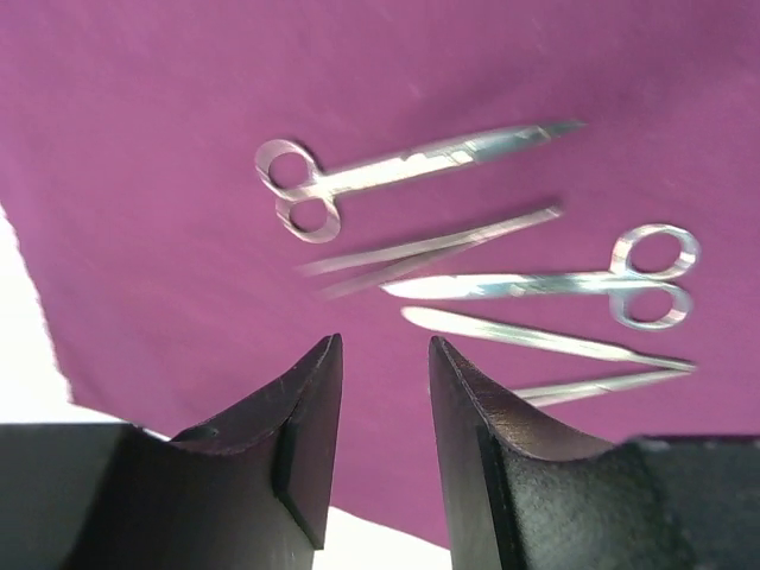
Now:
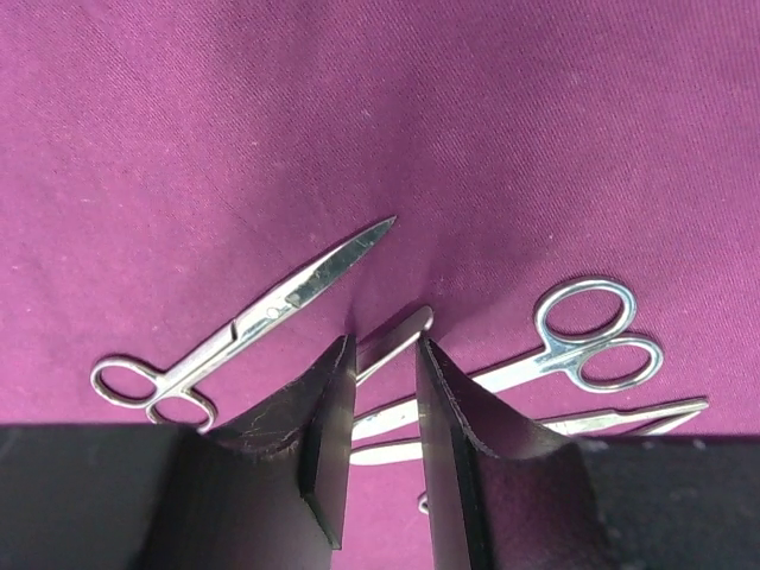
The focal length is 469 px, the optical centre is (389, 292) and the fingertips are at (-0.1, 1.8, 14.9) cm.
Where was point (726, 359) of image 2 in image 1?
[723, 336]
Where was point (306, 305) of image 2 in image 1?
[476, 165]
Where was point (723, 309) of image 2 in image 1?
[745, 290]
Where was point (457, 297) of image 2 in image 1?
[581, 202]
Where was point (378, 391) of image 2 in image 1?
[476, 258]
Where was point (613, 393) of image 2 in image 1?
[636, 332]
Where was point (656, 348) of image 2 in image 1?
[687, 303]
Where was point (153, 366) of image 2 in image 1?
[319, 163]
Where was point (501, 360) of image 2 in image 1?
[576, 269]
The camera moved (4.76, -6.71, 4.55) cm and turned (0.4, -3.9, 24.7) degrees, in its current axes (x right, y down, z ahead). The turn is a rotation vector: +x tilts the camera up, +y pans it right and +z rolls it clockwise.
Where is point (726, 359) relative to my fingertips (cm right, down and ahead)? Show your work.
Same point in image 1: (723, 336)
Lens distortion: small
With the camera's turn undone = (723, 336) rotated by (-0.4, 3.9, -24.7) degrees = (760, 183)
Parallax in y = 183 - 359 = -176 px
Pixels from centre = 183 - 292 = -109 px
Depth = (focal length * move down - pixels from centre * move ahead) / parallax = (469 * (-6.71) - (-109) * 4.55) / (-176) = (-3146.99 - (-495.95)) / (-176) = -2651.04 / (-176) = 15.1 cm
Right of the camera ≈ 11.0 cm
Down from the camera ≈ 2.2 cm
From the fingertips = (right, down, depth) - fingertips = (11.0, 2.2, 15.1) - (-0.1, 1.8, 14.9) = (11.1, 0.4, 0.2) cm
Between the fingers? no
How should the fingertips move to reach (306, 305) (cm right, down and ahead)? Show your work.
Same point in image 1: (476, 165)
Lens distortion: small
With the camera's turn undone = (476, 165) rotated by (-0.4, 3.9, -24.7) degrees = (447, 135)
Parallax in y = 135 - 305 = -170 px
Pixels from centre = 135 - 292 = -157 px
Depth = (focal length * move down - pixels from centre * move ahead) / parallax = (469 * (-6.71) - (-157) * 4.55) / (-170) = (-3146.99 - (-714.35)) / (-170) = -2432.64 / (-170) = 14.3 cm
Right of the camera = (x - centre x) * depth / focal length = (306 - 389) * 14.3 / 469 = -2.5 cm
Down from the camera = (y - centre y) * depth / focal length = (305 - 292) * 14.3 / 469 = 0.4 cm
From the fingertips = (right, down, depth) - fingertips = (-2.5, 0.4, 14.3) - (-0.1, 1.8, 14.9) = (-2.4, -1.4, -0.6) cm
Between the fingers? maybe
